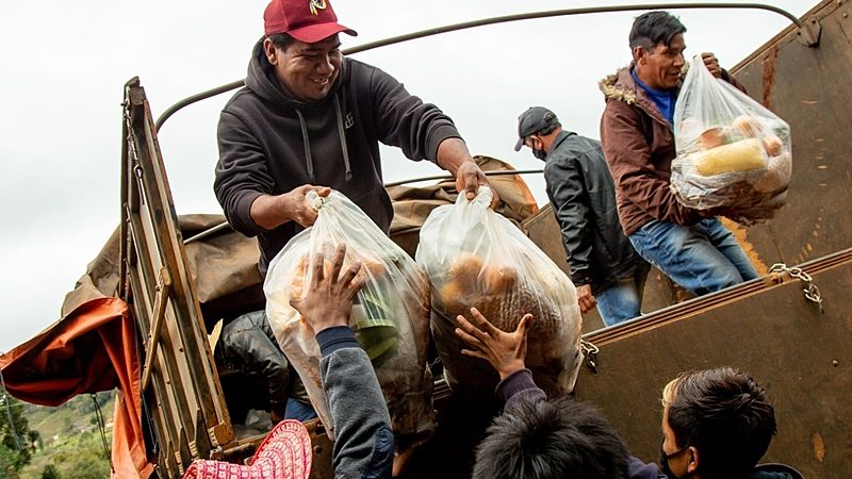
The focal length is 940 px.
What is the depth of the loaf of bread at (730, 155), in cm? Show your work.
Edges: (694, 167), (765, 151)
Actual span: about 22.4 cm
Span in the image = sqrt((765 - 694)^2 + (167 - 151)^2) = 73 px
Distance = focal length * actual span / span in the image = 940 * 22.4 / 73 = 288.4 cm
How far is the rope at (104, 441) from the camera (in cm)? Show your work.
Edges: (93, 393), (111, 478)
Actual span: about 39.8 cm
Span in the image = sqrt((111 - 93)^2 + (478 - 393)^2) = 87 px
Distance = focal length * actual span / span in the image = 940 * 39.8 / 87 = 430.0 cm
